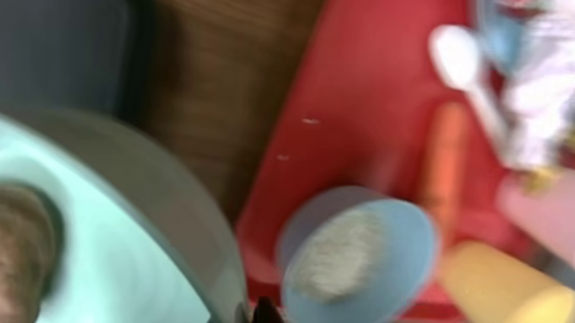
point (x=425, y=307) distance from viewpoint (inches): 15.4
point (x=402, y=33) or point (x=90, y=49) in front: point (x=90, y=49)
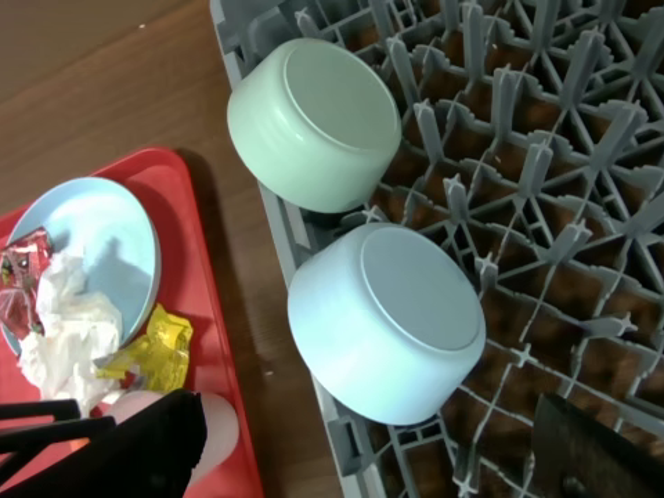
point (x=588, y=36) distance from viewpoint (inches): 9.8
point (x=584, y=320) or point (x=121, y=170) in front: point (x=584, y=320)
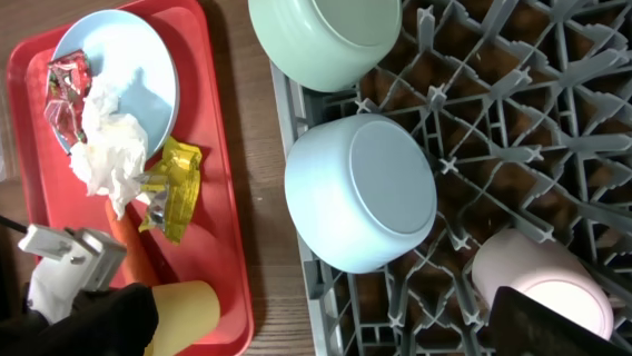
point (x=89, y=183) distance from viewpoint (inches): 15.3
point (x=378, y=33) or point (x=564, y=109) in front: point (x=378, y=33)
